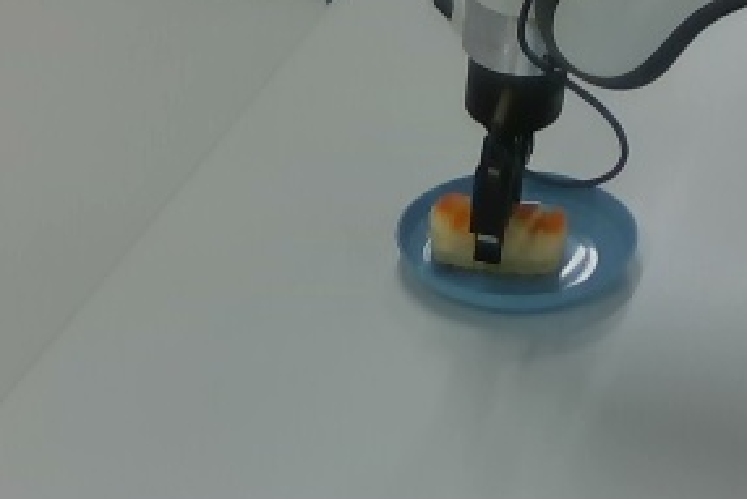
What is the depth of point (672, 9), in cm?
97.6
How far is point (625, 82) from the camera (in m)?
1.03
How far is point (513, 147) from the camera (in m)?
1.20
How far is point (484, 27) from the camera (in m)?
1.14
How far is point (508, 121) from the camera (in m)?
1.18
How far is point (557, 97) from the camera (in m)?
1.18
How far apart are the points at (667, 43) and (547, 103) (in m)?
0.19
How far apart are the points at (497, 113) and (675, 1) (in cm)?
22.7
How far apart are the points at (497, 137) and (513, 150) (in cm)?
1.6
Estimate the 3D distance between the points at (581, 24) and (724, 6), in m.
0.09
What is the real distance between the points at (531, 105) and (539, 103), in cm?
0.6
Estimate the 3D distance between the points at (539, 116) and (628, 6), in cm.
20.6
